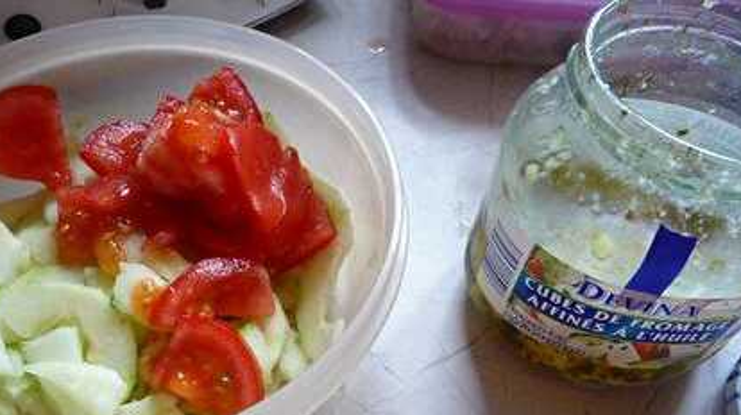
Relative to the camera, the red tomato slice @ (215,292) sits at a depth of 0.461 meters.
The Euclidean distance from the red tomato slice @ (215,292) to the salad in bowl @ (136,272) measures 0.026 meters.
